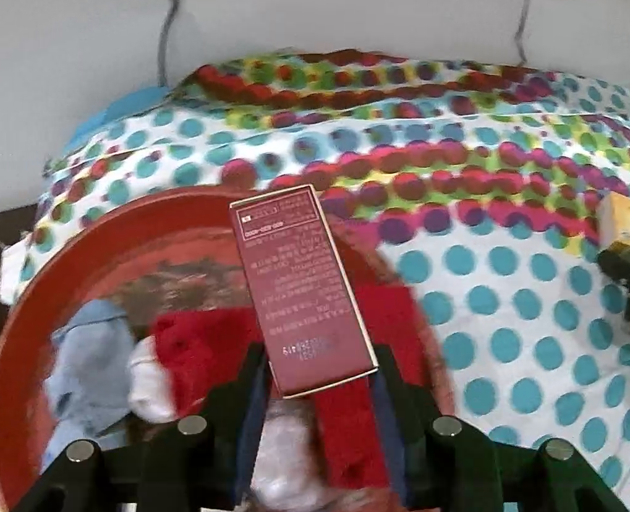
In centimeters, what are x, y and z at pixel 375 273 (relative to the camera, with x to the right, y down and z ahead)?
(3.6, 1.1, 22.5)

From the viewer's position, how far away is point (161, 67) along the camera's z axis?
355 millimetres

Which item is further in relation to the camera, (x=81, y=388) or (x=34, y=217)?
(x=34, y=217)

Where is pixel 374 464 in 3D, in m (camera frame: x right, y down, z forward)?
(0.029, 0.101, 0.163)

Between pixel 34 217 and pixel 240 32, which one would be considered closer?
pixel 240 32

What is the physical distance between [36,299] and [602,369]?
434 millimetres

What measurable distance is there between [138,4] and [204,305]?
30.7cm

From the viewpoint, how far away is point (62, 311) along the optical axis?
26.7cm

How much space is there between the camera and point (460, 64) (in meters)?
0.361

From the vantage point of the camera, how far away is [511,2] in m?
0.288

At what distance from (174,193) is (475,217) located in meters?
0.230

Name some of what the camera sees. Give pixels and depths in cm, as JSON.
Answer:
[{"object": "dark red box", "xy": [300, 289], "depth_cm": 10.9}, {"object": "round red tray", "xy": [15, 319], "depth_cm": 22.8}]

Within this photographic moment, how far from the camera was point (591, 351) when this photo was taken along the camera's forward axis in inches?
8.39

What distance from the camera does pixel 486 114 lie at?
0.330m

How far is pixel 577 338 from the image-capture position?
22.0 centimetres

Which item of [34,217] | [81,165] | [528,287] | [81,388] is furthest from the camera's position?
[34,217]

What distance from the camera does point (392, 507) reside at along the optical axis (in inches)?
7.31

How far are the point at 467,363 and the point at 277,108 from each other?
0.290 m
